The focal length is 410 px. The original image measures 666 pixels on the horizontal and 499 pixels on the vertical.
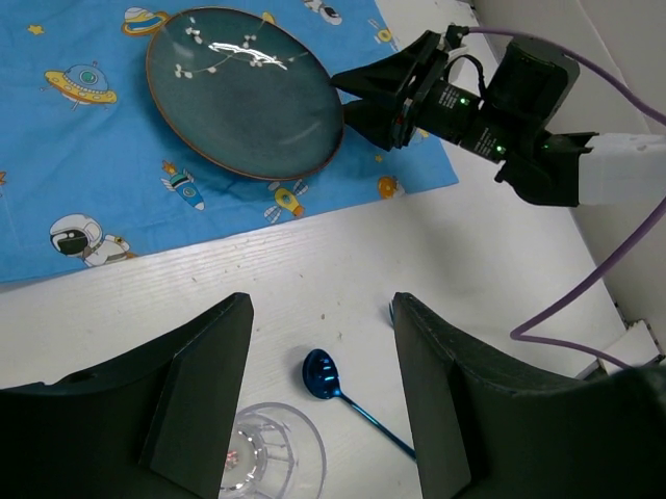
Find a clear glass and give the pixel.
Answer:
(265, 462)

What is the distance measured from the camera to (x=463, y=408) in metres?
0.070

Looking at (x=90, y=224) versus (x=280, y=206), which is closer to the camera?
(x=90, y=224)

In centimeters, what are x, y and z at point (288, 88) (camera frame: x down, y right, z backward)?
(-19.5, -5.5, -47.4)

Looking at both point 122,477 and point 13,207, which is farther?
point 13,207

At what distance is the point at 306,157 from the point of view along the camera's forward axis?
1.468 feet

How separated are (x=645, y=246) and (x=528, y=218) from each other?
23.3cm

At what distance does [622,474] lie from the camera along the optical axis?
3.7 cm

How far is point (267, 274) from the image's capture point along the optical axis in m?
0.398

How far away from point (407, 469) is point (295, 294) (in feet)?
0.685

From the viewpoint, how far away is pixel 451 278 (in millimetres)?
526

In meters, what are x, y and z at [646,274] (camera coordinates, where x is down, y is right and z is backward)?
(0.034, 0.548, -0.710)

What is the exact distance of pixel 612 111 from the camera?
0.700m

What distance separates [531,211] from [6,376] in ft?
2.289

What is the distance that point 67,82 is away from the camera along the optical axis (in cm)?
35.7

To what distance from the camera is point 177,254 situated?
360 millimetres

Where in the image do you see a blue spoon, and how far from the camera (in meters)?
(324, 375), 0.367 meters

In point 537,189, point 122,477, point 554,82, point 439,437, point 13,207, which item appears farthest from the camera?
point 537,189

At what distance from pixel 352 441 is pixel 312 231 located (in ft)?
0.702
